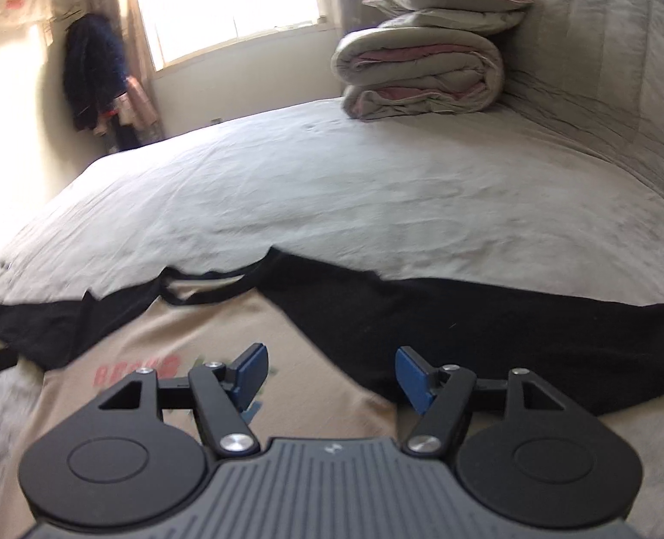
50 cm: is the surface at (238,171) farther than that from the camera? yes
